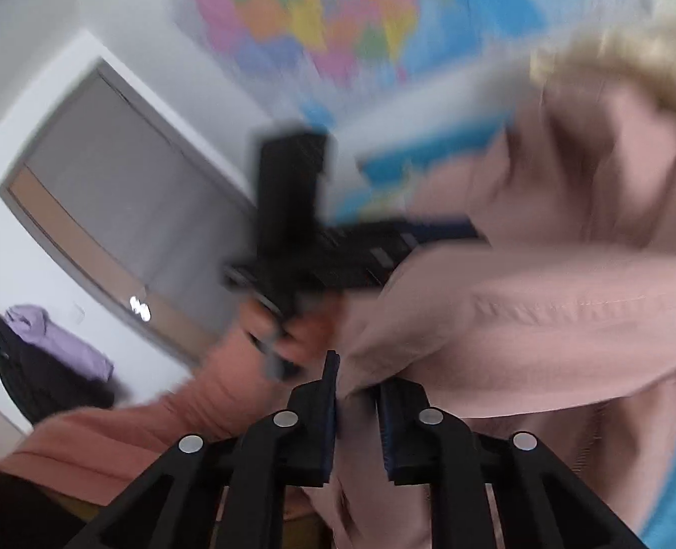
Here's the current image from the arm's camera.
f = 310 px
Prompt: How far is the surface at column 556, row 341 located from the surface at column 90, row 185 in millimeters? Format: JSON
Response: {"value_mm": 1771}

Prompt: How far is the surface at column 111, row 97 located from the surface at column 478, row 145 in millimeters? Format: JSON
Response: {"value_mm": 1679}

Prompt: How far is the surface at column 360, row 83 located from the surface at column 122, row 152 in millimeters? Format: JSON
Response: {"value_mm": 1332}

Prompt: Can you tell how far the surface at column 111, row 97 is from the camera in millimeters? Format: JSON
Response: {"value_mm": 1075}

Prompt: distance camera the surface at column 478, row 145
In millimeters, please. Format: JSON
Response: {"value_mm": 473}

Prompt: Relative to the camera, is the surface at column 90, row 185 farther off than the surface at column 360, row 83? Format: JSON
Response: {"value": true}

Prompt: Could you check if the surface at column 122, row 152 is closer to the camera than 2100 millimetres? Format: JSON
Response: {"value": true}

